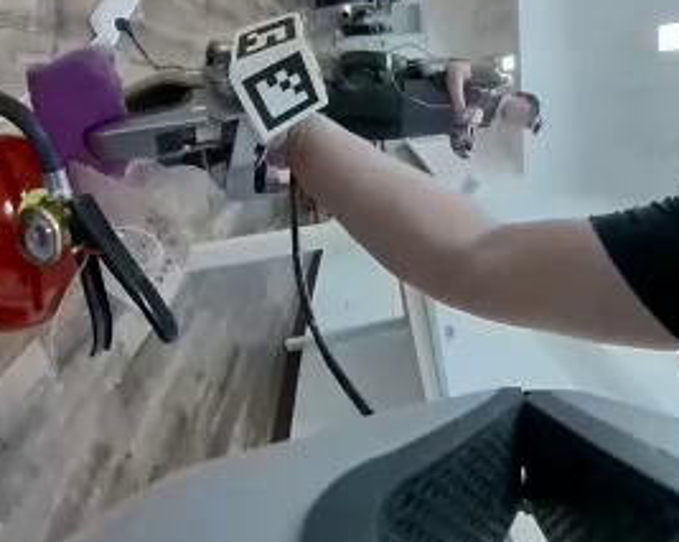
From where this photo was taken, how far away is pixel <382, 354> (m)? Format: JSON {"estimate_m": 2.02}
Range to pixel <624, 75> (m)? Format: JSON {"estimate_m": 2.65}
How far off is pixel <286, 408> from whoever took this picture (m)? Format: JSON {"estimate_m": 1.86}
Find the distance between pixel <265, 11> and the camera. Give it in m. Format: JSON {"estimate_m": 2.43}
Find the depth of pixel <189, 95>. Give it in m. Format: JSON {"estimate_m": 0.31}
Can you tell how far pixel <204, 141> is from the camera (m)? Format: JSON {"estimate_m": 0.33}
